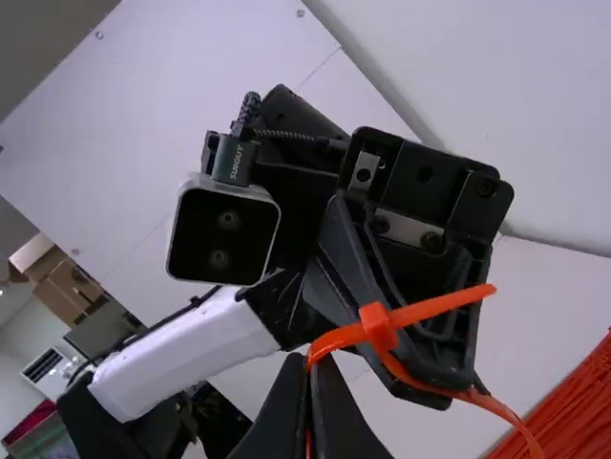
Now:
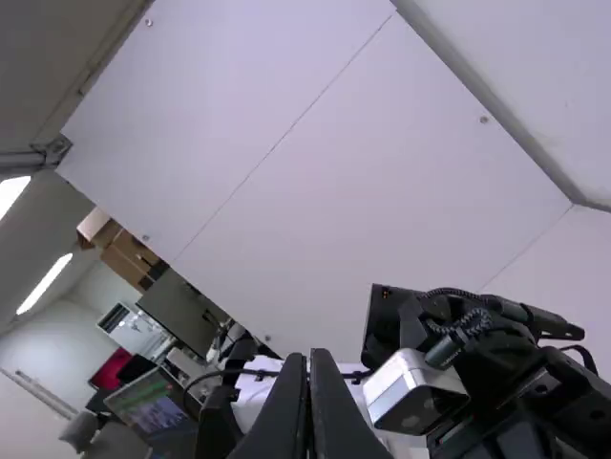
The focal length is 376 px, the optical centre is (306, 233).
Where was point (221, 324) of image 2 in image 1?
hidden
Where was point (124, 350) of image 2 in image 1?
[50, 402]
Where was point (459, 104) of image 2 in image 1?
hidden
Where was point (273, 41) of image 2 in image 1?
[222, 64]
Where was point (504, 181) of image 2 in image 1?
hidden
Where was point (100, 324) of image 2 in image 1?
[26, 373]
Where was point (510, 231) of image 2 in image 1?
hidden
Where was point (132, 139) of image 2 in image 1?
[70, 147]
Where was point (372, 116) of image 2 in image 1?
hidden
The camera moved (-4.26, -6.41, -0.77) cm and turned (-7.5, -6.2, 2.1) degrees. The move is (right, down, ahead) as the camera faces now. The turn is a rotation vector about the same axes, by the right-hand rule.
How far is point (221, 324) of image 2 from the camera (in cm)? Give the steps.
In image 1: hidden, so can't triangulate
Estimated depth ≈ 205.3 cm
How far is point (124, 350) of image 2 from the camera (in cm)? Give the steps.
In image 1: (50, 402)
Lens distortion: small
Corrected for the turn = (50, 402) rotated by (7.5, 6.2, -2.1) degrees = (121, 345)
Disparity in y = 345 - 350 = -5 px, too small to triangulate
Estimated depth ≈ 590.7 cm
